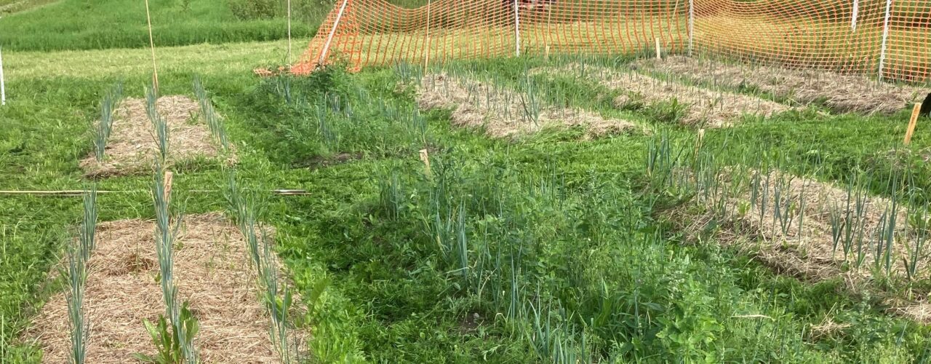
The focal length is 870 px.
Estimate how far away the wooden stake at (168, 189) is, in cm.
431.8
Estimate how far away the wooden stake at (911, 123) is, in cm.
530.5
